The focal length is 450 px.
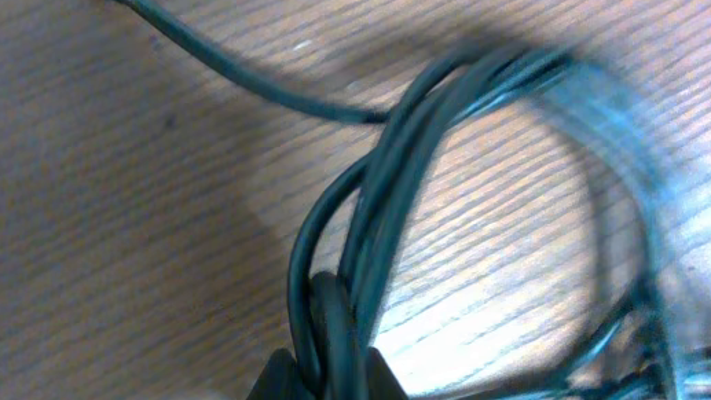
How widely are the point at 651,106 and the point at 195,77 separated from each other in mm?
147

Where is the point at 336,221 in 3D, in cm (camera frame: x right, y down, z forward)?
(-0.6, 0.6, 12.4)

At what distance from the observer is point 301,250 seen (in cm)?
10.8

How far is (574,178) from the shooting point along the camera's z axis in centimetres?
14.7

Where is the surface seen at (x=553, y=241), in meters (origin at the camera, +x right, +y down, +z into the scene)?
(0.062, 0.013, 0.144)

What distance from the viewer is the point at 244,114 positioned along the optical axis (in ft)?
0.394

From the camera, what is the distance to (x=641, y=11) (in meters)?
0.158

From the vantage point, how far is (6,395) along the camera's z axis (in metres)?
0.101

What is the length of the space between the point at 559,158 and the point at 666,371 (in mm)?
77

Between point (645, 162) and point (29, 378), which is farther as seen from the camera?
point (645, 162)

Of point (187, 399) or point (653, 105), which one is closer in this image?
point (187, 399)

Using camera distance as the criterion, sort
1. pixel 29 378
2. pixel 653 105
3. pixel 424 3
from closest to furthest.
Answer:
pixel 29 378 → pixel 424 3 → pixel 653 105

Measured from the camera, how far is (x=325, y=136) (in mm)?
126

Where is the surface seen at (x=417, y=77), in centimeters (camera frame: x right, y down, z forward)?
(1.7, -3.5, 12.9)

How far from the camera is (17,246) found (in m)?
0.103

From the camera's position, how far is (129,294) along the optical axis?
110 millimetres

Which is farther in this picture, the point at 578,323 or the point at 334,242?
the point at 578,323

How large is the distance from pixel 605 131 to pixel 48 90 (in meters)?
0.162

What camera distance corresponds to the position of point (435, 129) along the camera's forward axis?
11.9 cm

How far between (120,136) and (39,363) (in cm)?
6.0

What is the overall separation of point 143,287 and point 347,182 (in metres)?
0.059

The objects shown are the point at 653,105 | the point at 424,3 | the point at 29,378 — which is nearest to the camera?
the point at 29,378

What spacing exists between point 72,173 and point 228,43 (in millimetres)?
53
